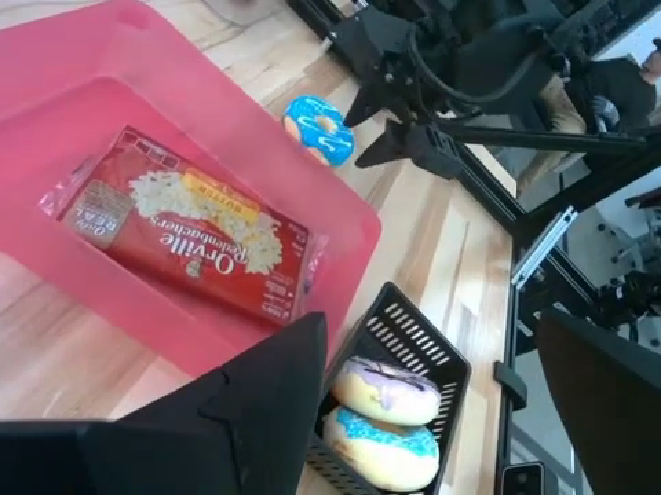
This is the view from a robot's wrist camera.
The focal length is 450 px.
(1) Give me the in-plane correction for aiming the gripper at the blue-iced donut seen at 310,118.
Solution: left: 10.3 centimetres; up: 2.7 centimetres
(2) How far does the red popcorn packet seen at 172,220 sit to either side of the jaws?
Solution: left: 16.7 centimetres
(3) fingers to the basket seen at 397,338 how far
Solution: 29.2 centimetres
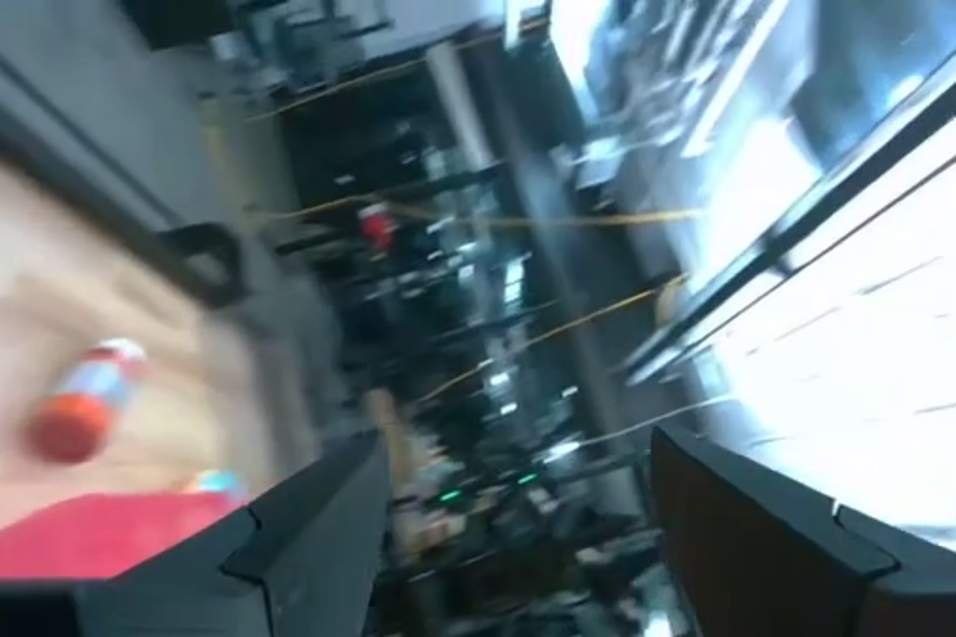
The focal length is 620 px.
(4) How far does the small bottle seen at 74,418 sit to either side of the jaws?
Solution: left: 22.2 centimetres
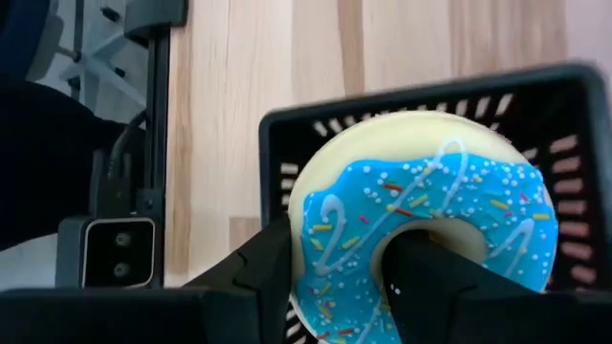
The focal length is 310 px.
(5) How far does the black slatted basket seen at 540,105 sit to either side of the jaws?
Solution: right: 6.9 centimetres
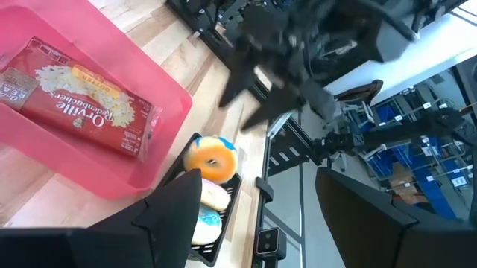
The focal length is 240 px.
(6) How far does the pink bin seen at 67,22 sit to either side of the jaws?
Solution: left: 24.6 centimetres
